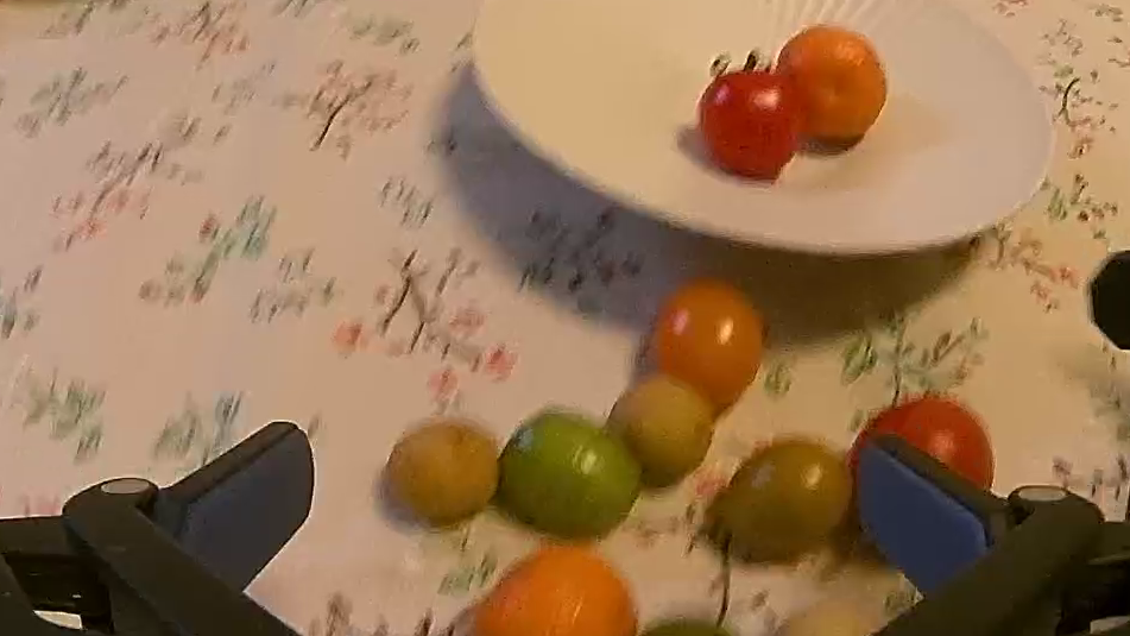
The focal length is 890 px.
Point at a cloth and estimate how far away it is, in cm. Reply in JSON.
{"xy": [133, 233], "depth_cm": 27.9}
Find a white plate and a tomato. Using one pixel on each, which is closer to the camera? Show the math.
White plate: pixel (601, 35), depth ≈ 33.9 cm
Tomato: pixel (746, 111), depth ≈ 29.0 cm
Compare the depths: 29.0 < 33.9
Answer: tomato
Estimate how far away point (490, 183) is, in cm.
30.3
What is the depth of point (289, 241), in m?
0.28
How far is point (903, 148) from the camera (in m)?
0.31
